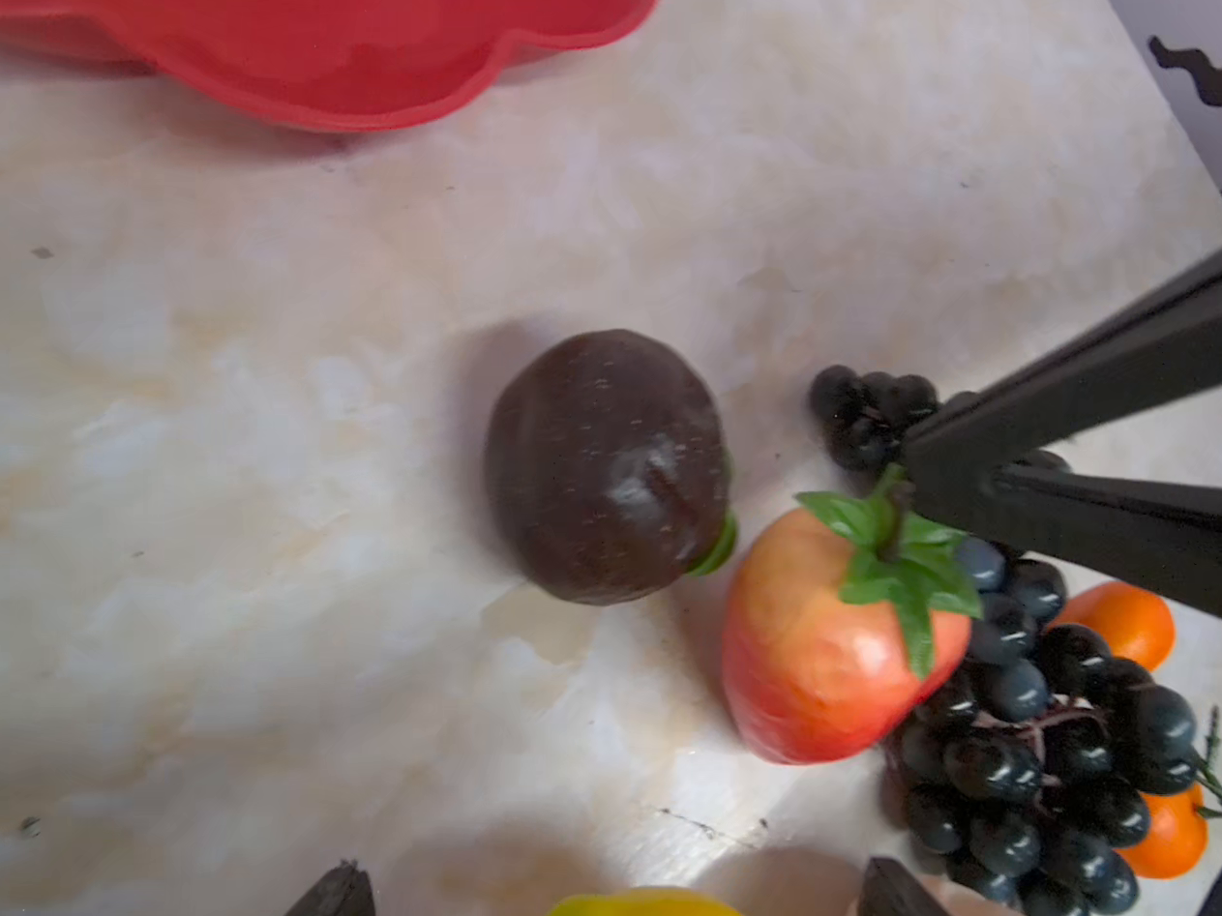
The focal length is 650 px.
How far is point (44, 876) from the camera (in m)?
0.126
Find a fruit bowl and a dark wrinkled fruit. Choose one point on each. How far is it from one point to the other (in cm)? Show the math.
Fruit bowl: pixel (323, 55), depth ≈ 19.2 cm
Dark wrinkled fruit: pixel (601, 454), depth ≈ 13.6 cm
Gap across the image ≈ 14.4 cm
Depth gap = 19.2 - 13.6 = 5.6 cm
Total distance = sqrt(gap across the image^2 + depth gap^2) = sqrt(14.4^2 + 5.6^2) = 15.5 cm
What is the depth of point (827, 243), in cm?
26.8
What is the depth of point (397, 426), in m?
0.177
